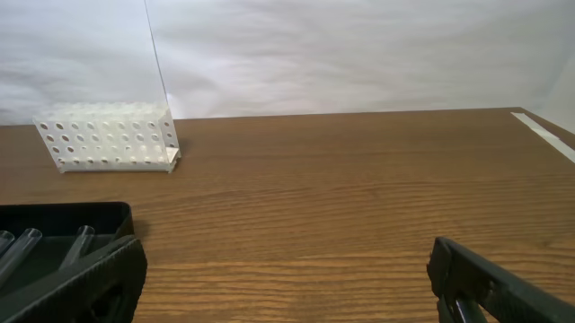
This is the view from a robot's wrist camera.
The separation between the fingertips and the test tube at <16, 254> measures 14 inches.
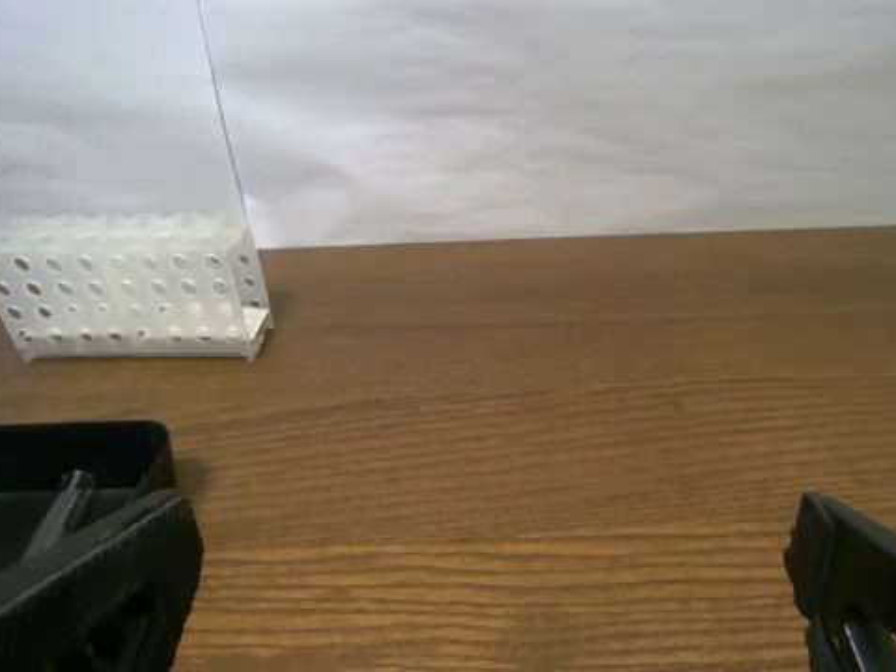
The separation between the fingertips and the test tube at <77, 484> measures 13 inches.
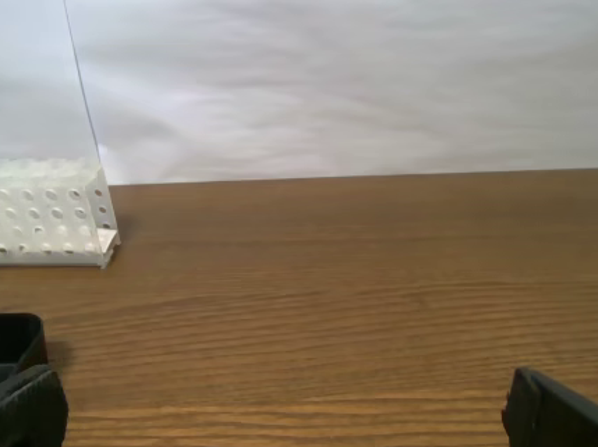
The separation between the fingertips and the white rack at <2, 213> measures 17 inches.
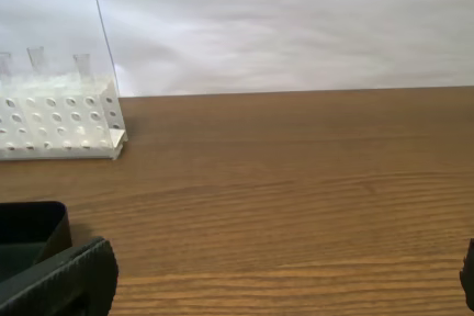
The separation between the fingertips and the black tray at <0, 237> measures 13 inches.
